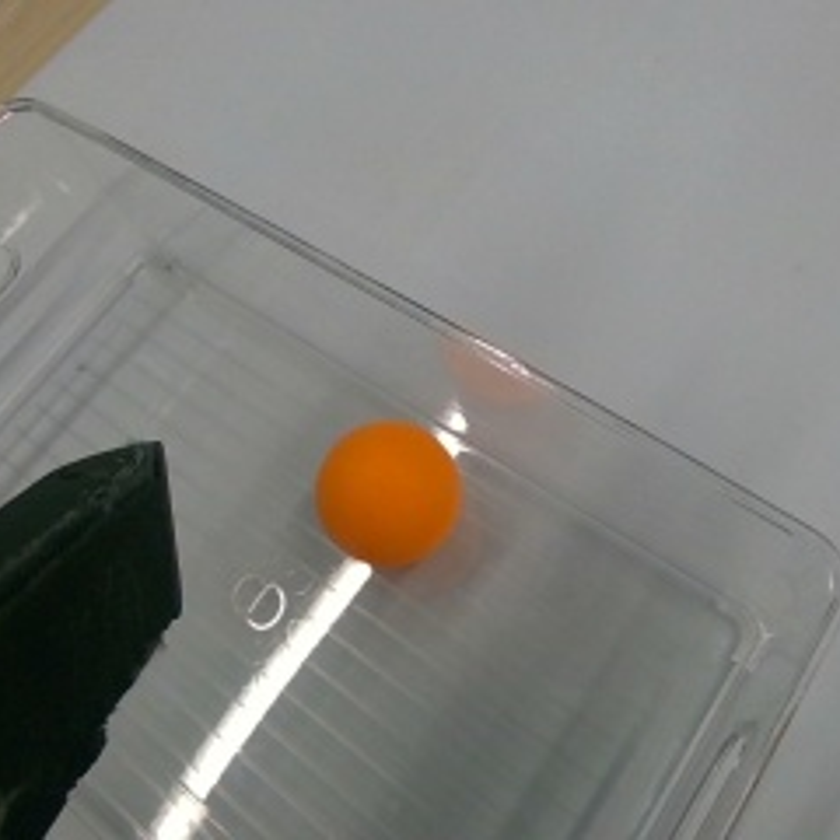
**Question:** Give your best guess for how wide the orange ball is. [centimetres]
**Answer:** roughly 4.0 centimeters

